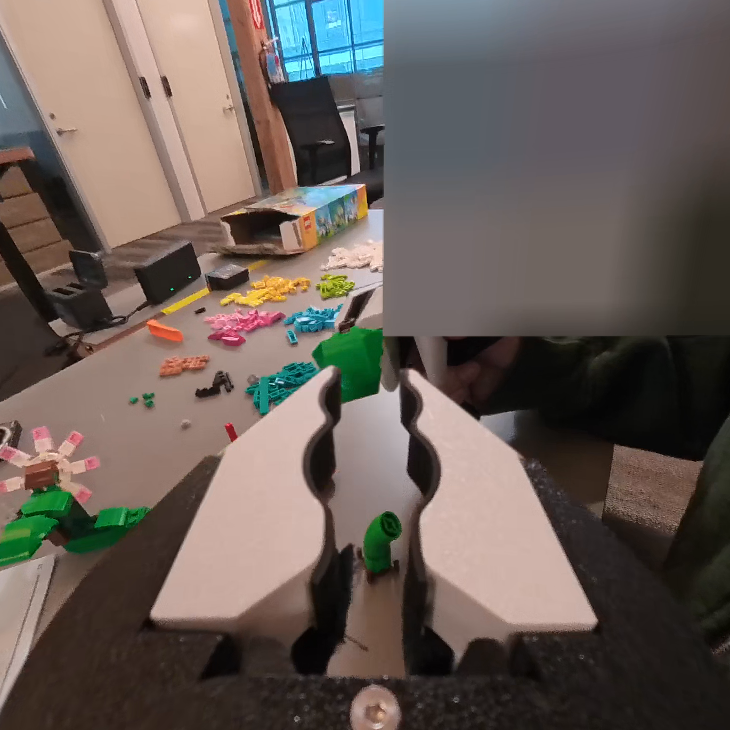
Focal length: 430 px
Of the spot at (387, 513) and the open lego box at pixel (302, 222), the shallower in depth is the spot at (387, 513).
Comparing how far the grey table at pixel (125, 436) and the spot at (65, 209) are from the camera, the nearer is the grey table at pixel (125, 436).
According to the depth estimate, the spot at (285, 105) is 272.6 cm from the camera.
